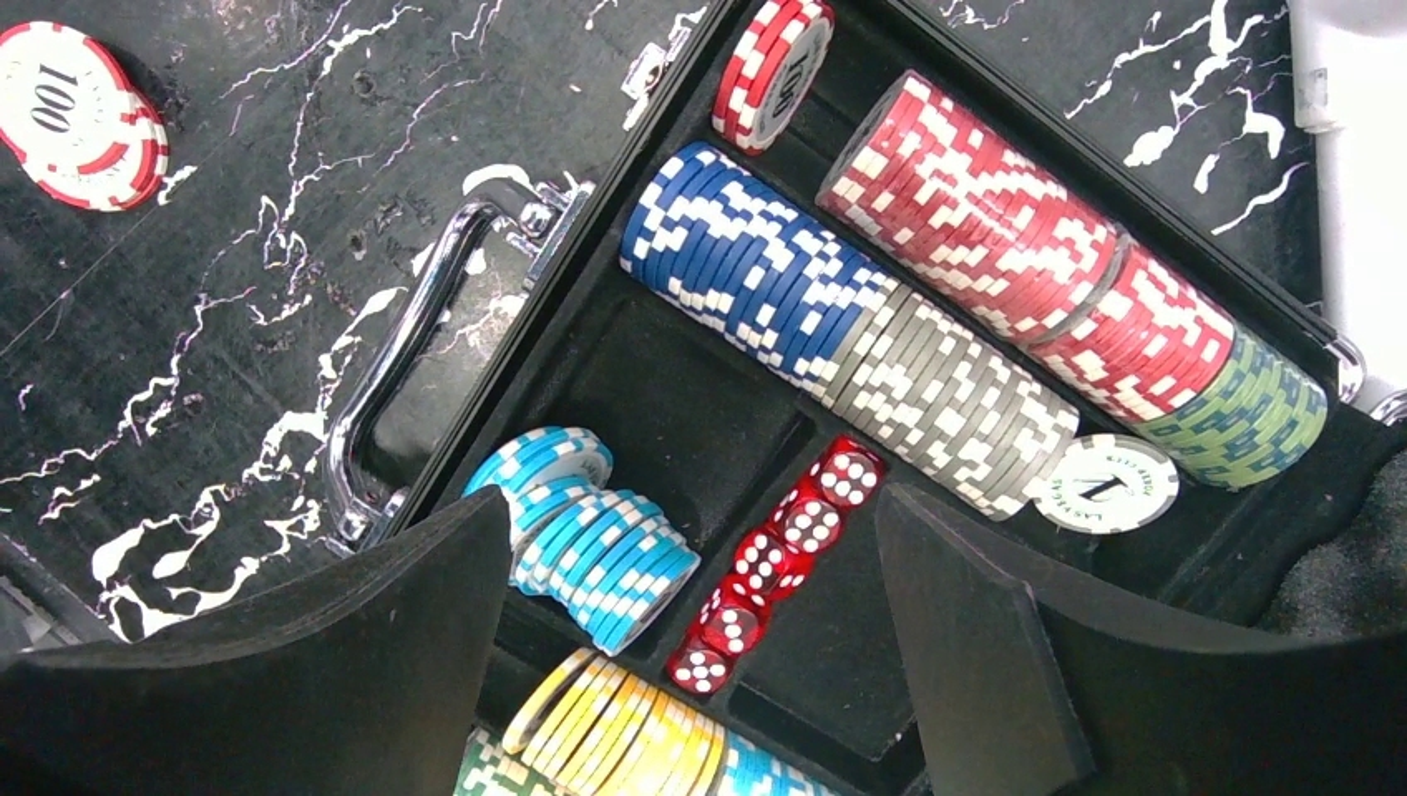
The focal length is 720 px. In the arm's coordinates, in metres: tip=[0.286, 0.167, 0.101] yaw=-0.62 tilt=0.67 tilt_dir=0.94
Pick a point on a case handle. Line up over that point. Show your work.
Case handle: pixel (505, 208)
Where the gripper would land: (693, 416)
Gap right in the picture ≈ -0.056 m
Gap up in the picture ≈ 0.063 m
Picture right, in the arm's axes = (cos(yaw), sin(yaw)) = (cos(-0.62), sin(-0.62)) = (0.814, -0.581)
Picture up, in the arm's axes = (-sin(yaw), cos(yaw)) = (0.581, 0.814)
Move = gap right × picture right + gap up × picture up = -0.056 × (0.814, -0.581) + 0.063 × (0.581, 0.814) = (-0.009, 0.084) m
Target = tip + move = (0.286, 0.167) + (-0.009, 0.084) = (0.277, 0.251) m
Distance to move = √((-0.009)² + 0.084²) = 0.084 m
Lined up before the move (within 0.02 m)? 0.084 ≥ 0.02, so no
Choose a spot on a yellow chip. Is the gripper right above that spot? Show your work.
Yellow chip: pixel (545, 745)
Where the gripper would land: (693, 416)
Gap right in the picture ≈ -0.045 m
Gap up in the picture ≈ -0.092 m
Picture right, in the arm's axes = (cos(yaw), sin(yaw)) = (cos(-0.62), sin(-0.62)) = (0.814, -0.581)
Picture up, in the arm's axes = (-sin(yaw), cos(yaw)) = (0.581, 0.814)
Move = gap right × picture right + gap up × picture up = -0.045 × (0.814, -0.581) + (-0.092) × (0.581, 0.814) = (-0.090, -0.049) m
Target = tip + move = (0.286, 0.167) + (-0.090, -0.049) = (0.196, 0.118) m
Distance to move = √((-0.090)² + (-0.049)²) = 0.102 m
Lined up (within 0.02 m)? 0.102 ≥ 0.02, so no
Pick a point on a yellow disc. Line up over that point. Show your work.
Yellow disc: pixel (555, 684)
Where the gripper would land: (693, 416)
Gap right in the picture ≈ -0.042 m
Gap up in the picture ≈ -0.077 m
Picture right, in the arm's axes = (cos(yaw), sin(yaw)) = (cos(-0.62), sin(-0.62)) = (0.814, -0.581)
Picture up, in the arm's axes = (-sin(yaw), cos(yaw)) = (0.581, 0.814)
Move = gap right × picture right + gap up × picture up = -0.042 × (0.814, -0.581) + (-0.077) × (0.581, 0.814) = (-0.079, -0.038) m
Target = tip + move = (0.286, 0.167) + (-0.079, -0.038) = (0.207, 0.129) m
Distance to move = √((-0.079)² + (-0.038)²) = 0.088 m
Lined up before the move (within 0.02 m)? 0.088 ≥ 0.02, so no
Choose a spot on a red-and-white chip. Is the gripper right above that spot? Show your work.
Red-and-white chip: pixel (778, 53)
Where the gripper would land: (693, 416)
Gap right in the picture ≈ 0.020 m
Gap up in the picture ≈ 0.094 m
Picture right, in the arm's axes = (cos(yaw), sin(yaw)) = (cos(-0.62), sin(-0.62)) = (0.814, -0.581)
Picture up, in the arm's axes = (-sin(yaw), cos(yaw)) = (0.581, 0.814)
Move = gap right × picture right + gap up × picture up = 0.020 × (0.814, -0.581) + 0.094 × (0.581, 0.814) = (0.071, 0.065) m
Target = tip + move = (0.286, 0.167) + (0.071, 0.065) = (0.357, 0.232) m
Distance to move = √(0.071² + 0.065²) = 0.096 m
Lined up (within 0.02 m)? 0.096 ≥ 0.02, so no
